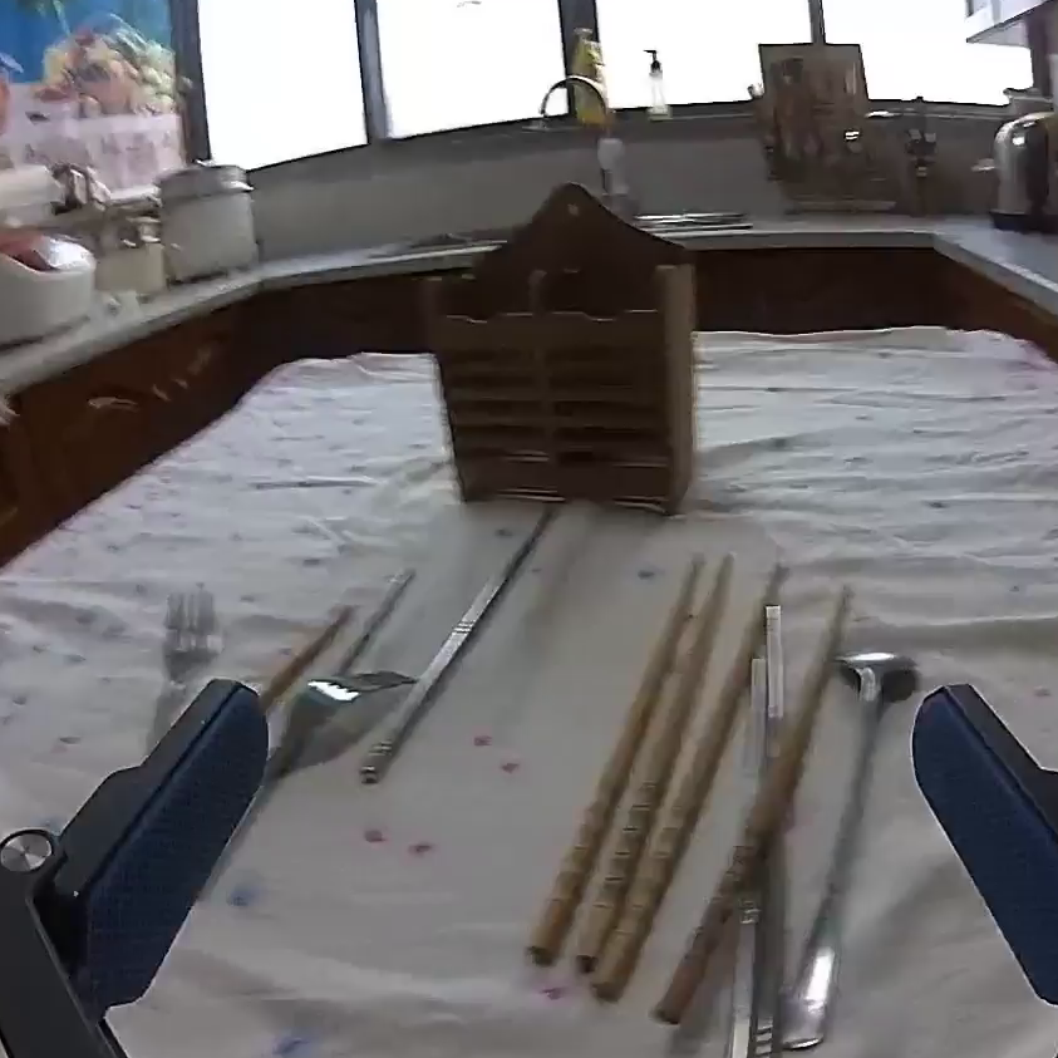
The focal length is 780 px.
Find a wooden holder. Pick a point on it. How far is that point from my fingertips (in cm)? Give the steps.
Where the fingertips would meet: at (594, 673), depth: about 12.9 cm
Wooden holder: at (561, 345), depth: about 41.5 cm
Forward = object depth - fingertip depth = 41.5 - 12.9 = 28.6 cm
Right of the fingertips: about -1.5 cm
Down from the fingertips: about -9.9 cm
Distance = sqrt(forward^2 + right^2 + down^2) = sqrt(28.6^2 + (-1.5)^2 + (-9.9)^2) = 30.3 cm
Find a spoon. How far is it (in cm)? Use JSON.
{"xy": [882, 674], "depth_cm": 29.4}
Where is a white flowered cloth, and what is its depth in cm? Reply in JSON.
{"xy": [345, 1031], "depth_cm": 15.4}
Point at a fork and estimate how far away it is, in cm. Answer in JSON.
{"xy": [192, 611], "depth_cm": 35.3}
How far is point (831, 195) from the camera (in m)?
1.631
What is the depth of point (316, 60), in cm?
206.2
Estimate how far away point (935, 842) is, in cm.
20.3
